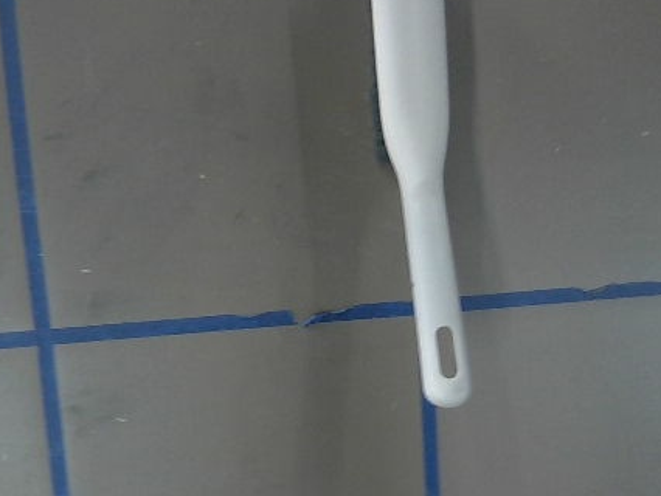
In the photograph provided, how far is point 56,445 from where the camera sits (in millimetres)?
438

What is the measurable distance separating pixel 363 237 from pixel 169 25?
17.3 centimetres

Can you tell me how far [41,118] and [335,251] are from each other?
0.19m

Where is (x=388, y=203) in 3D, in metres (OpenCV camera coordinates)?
(0.036, -0.028, 0.457)

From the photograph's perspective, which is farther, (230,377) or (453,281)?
(230,377)

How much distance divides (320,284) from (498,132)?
14.8cm

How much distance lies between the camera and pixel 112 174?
431mm

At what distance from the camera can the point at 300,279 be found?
45.3 centimetres

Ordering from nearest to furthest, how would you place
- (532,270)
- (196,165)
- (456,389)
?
(456,389), (196,165), (532,270)

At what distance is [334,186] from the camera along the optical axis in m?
0.45

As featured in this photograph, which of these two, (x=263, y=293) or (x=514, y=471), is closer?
(x=263, y=293)

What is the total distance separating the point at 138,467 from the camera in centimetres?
44.7

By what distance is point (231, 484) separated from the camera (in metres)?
0.46

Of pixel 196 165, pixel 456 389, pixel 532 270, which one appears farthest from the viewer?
pixel 532 270

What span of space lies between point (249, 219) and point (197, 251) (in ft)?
0.12

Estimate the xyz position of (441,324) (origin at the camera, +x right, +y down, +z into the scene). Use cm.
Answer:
(5.9, 4.1, 38.4)

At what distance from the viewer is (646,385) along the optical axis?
19.42 inches

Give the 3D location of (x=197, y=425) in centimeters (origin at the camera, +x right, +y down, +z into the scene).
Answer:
(-8.4, 11.3, 45.0)

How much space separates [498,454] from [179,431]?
21.2cm

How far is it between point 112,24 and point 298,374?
0.24 meters

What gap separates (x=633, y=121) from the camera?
47.7 centimetres

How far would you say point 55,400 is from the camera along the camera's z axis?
1.429 ft

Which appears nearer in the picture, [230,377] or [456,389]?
[456,389]
